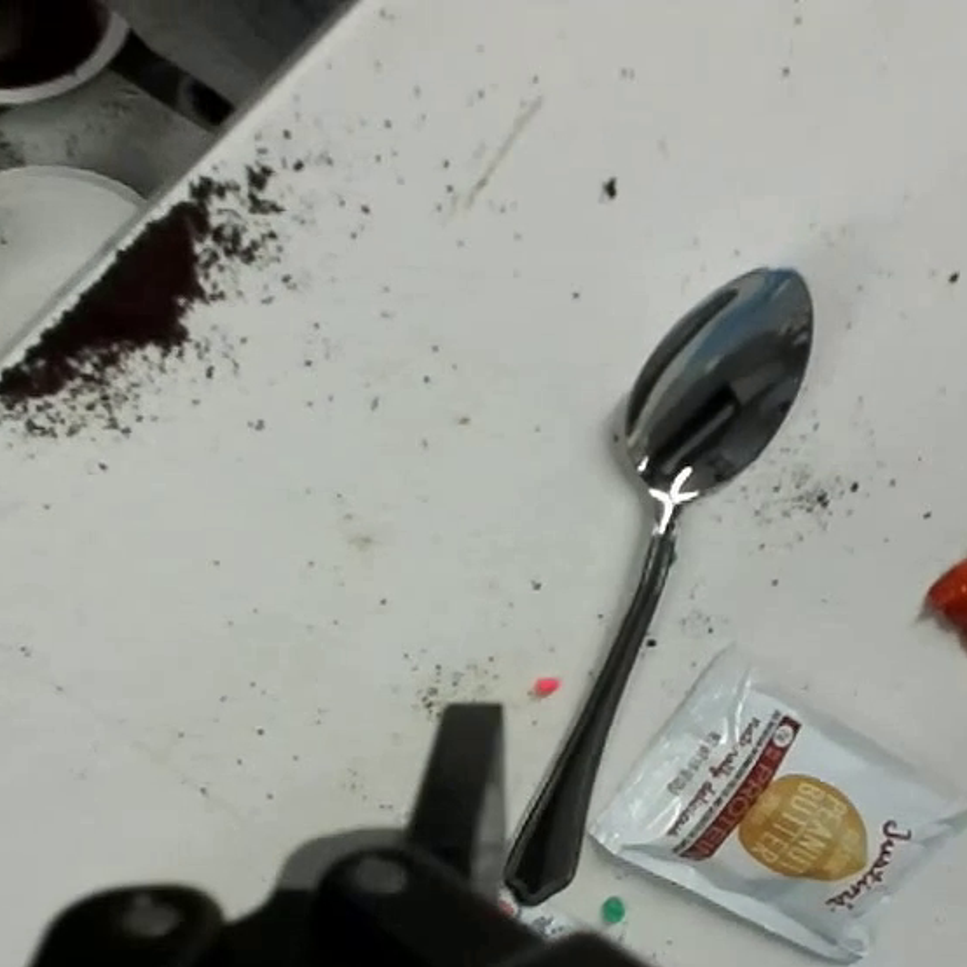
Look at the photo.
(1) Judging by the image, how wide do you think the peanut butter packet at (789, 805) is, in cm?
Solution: 6.7 centimetres
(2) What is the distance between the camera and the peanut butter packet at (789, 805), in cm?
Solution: 37.7 centimetres
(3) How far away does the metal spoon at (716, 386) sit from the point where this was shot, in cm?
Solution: 31.2 centimetres
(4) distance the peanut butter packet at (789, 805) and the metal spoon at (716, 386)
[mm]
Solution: 132 millimetres
